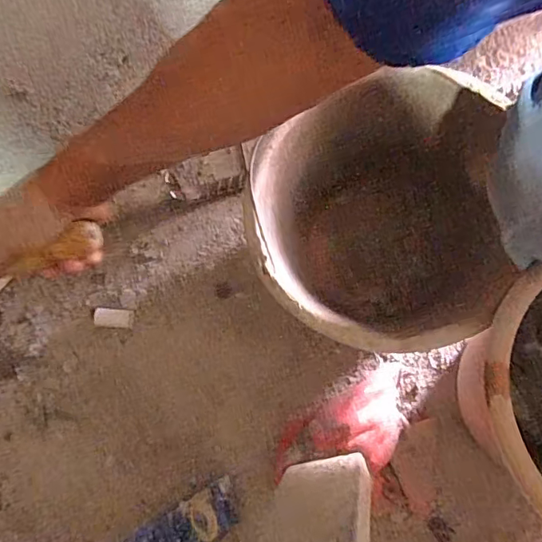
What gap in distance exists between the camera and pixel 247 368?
0.574m

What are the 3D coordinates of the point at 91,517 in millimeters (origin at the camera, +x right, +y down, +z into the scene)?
(-193, 265, 525)

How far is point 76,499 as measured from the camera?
1.747ft

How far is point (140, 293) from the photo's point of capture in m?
0.574

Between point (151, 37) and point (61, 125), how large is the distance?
13.7 cm

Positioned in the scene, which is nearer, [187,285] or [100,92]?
[100,92]

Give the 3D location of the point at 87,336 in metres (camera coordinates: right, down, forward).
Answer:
(-0.212, 0.076, 0.567)

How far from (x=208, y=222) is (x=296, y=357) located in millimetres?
191

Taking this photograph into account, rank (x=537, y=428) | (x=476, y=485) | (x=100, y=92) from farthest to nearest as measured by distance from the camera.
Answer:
(x=476, y=485) → (x=100, y=92) → (x=537, y=428)

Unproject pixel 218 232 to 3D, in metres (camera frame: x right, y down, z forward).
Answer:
(-0.063, -0.045, 0.589)

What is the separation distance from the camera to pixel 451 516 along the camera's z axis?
53.0 cm

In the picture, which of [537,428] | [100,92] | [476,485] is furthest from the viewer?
[476,485]

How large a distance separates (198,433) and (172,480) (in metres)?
0.055

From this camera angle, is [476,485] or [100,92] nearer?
[100,92]

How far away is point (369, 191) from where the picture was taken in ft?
1.699

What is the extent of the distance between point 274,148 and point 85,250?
192 mm

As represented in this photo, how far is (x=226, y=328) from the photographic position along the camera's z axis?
0.580 meters

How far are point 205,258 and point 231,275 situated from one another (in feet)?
0.122

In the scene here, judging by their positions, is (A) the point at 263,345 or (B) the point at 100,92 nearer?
(B) the point at 100,92

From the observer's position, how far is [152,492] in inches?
20.88

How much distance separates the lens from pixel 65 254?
431 millimetres

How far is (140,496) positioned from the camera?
1.738 feet

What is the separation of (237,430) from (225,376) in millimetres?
62
